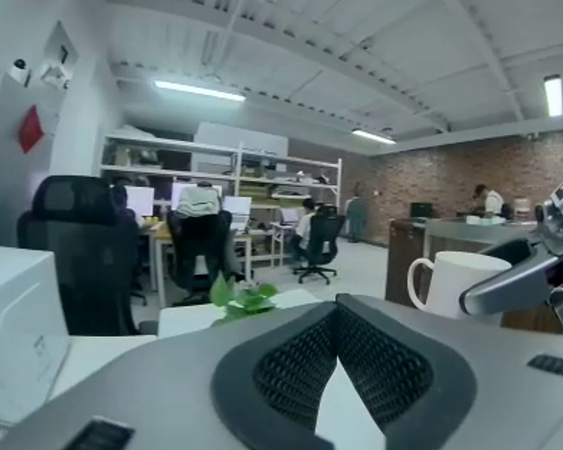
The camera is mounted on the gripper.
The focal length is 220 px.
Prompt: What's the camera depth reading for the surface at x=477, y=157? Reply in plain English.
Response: In this image, the depth of the surface at x=477, y=157 is roughly 2.82 m.

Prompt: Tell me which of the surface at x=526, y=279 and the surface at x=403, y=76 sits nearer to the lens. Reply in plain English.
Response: The nearer to the camera, of the surface at x=526, y=279 and the surface at x=403, y=76, is the surface at x=526, y=279.

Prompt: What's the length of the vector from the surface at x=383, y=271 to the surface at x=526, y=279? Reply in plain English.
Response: Going straight from the surface at x=383, y=271 to the surface at x=526, y=279 covers 3.69 m.

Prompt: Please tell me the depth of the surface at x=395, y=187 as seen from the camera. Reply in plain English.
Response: The surface at x=395, y=187 sits 4.60 m from the camera.

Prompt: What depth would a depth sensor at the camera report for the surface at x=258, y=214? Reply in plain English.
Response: Measured from the camera, the surface at x=258, y=214 is 3.82 m away.

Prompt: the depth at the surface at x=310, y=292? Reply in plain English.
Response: The camera is separated from the surface at x=310, y=292 by 2.72 m.

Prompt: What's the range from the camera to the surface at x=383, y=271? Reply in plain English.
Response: The surface at x=383, y=271 appears at a camera distance of 3.39 m.

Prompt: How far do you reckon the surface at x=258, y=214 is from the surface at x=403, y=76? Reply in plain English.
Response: The 3D distance between the surface at x=258, y=214 and the surface at x=403, y=76 comes to 3.11 m.

